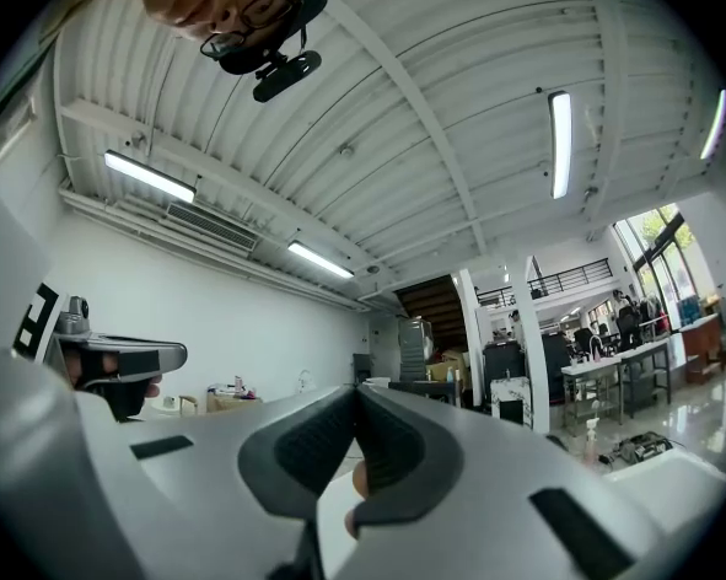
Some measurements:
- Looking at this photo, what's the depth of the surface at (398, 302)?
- Maybe 4987 millimetres.
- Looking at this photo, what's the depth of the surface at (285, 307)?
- Maybe 3475 millimetres.
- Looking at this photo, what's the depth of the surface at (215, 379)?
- Maybe 2144 millimetres.
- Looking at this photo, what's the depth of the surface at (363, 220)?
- Maybe 2466 millimetres.
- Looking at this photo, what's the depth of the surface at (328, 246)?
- Maybe 2945 millimetres.
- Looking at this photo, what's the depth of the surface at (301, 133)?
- Maybe 1344 millimetres.
